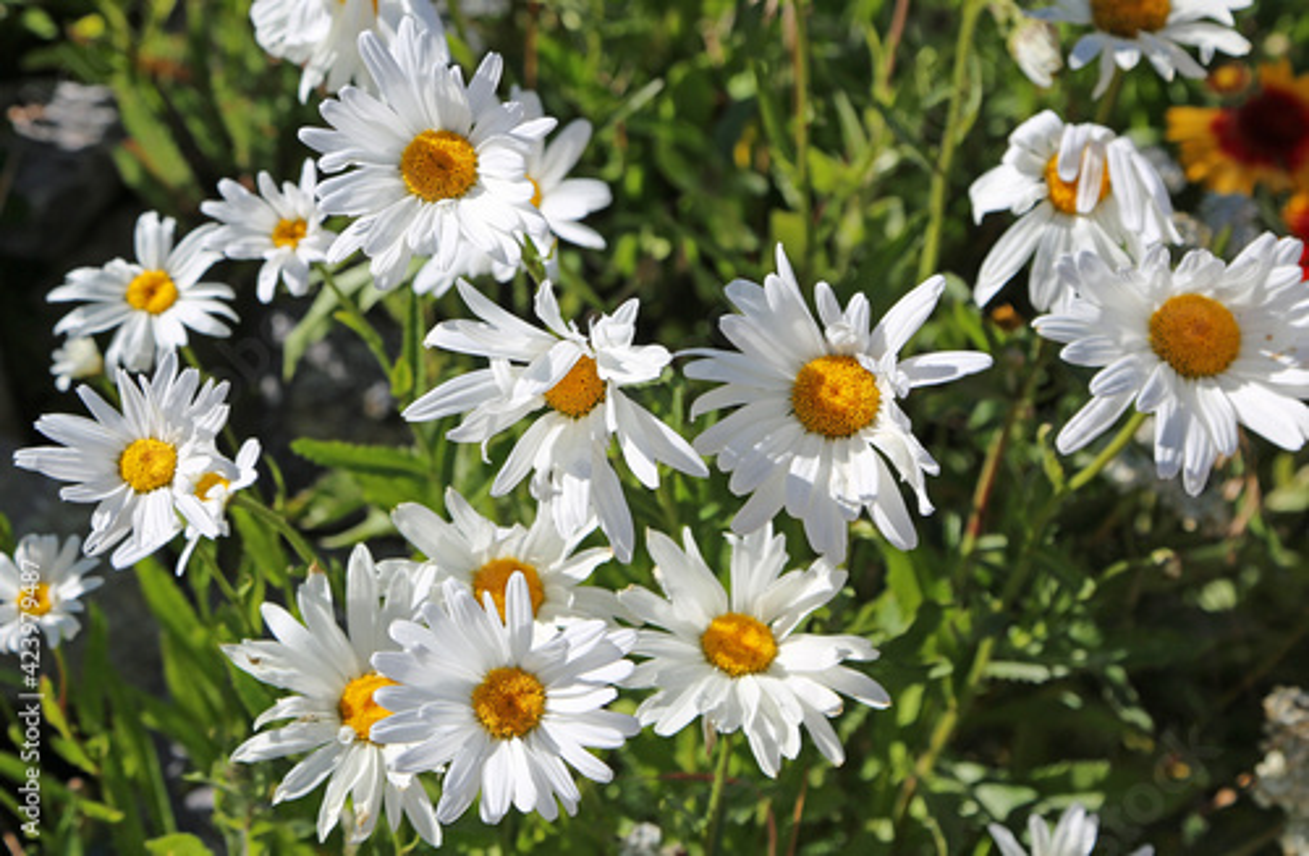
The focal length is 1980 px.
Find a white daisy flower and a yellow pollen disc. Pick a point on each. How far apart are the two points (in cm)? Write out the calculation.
White daisy flower: at (820, 407), depth ~ 40.3 cm
Yellow pollen disc: at (836, 396), depth ~ 40.2 cm
Offset across the image ~ 0.4 cm
Depth offset = 40.3 - 40.2 = 0.1 cm
Distance = sqrt(offset across the image**2 + depth offset**2) = sqrt(0.4**2 + 0.1**2) = 0.4 cm
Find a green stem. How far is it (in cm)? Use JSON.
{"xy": [1001, 608], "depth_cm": 48.7}
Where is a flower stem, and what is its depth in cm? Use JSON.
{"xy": [996, 459], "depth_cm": 50.1}
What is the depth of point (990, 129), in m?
0.609
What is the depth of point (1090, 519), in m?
0.557
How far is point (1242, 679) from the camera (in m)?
0.574
